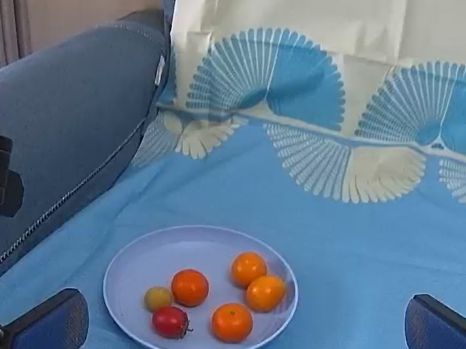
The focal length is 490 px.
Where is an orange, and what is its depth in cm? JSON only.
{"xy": [232, 321], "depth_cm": 43.0}
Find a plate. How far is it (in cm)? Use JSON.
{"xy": [152, 260], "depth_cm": 51.9}
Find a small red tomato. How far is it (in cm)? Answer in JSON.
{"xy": [170, 321], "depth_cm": 42.9}
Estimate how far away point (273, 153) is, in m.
0.704
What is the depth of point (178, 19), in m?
0.791
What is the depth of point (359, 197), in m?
0.669
